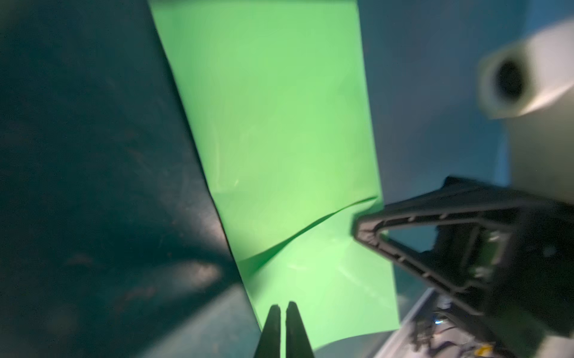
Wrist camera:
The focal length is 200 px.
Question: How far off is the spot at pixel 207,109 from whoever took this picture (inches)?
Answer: 3.2 inches

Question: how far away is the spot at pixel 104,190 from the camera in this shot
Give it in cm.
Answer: 6.9 centimeters

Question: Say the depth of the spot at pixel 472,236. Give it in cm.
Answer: 11.3 centimeters

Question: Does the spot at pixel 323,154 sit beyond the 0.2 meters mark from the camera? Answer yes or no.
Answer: no

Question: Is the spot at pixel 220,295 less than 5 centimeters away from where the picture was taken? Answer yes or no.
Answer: no

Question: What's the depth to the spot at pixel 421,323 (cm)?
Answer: 29.7 centimeters

